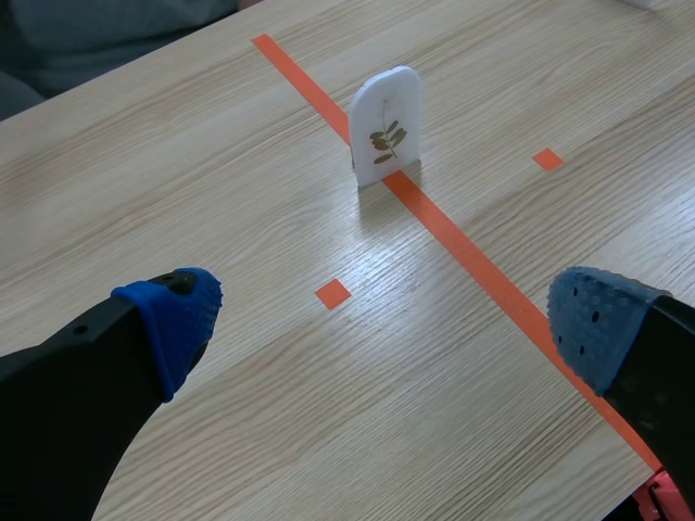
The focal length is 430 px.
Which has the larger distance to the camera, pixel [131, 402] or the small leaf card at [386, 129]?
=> small leaf card at [386, 129]
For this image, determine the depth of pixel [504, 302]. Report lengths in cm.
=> 30.7
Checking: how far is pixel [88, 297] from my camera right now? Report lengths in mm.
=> 347
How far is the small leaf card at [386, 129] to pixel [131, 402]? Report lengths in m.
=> 0.287
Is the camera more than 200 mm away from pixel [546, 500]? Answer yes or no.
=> yes
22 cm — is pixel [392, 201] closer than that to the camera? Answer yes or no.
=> no
